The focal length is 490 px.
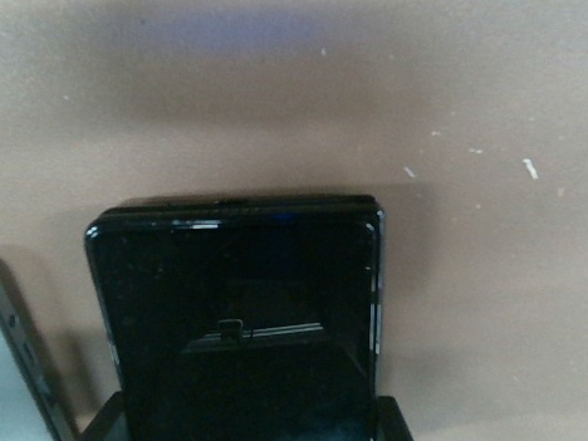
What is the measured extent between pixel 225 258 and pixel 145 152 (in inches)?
1.34

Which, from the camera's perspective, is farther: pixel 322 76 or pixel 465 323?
pixel 465 323

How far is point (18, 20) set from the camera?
0.366ft

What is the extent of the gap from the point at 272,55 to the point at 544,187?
0.248ft

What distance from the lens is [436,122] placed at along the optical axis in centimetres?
11.8

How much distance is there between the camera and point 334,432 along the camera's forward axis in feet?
0.450

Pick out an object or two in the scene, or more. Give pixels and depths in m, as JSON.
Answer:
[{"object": "slim black glossy rectangular phone", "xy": [244, 348], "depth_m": 0.127}]

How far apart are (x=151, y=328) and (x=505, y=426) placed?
0.384ft

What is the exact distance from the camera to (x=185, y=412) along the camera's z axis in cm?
13.4

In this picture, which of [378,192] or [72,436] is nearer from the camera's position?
[378,192]

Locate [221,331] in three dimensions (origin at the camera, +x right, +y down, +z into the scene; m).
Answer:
(-0.019, 0.029, 0.125)

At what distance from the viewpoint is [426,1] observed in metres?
0.108

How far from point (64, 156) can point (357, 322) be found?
0.086 metres

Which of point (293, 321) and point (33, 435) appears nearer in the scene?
point (293, 321)

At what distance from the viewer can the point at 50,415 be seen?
0.505 ft

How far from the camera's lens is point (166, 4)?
0.109 metres

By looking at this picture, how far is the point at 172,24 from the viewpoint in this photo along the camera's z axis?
0.111 m

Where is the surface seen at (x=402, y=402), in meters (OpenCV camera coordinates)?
(0.035, 0.058, 0.153)
